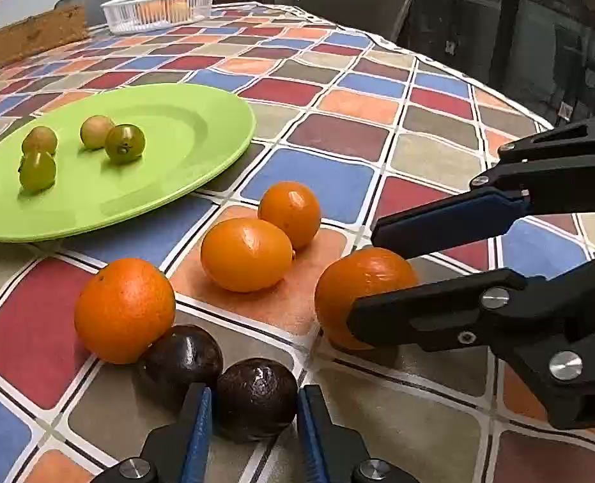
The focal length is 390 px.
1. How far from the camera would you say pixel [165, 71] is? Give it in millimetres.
433 millimetres
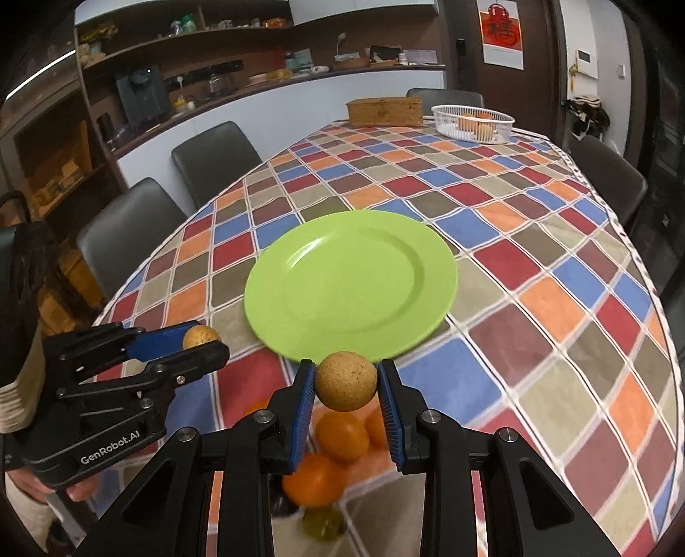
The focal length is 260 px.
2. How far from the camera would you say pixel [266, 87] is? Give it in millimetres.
1094 millimetres
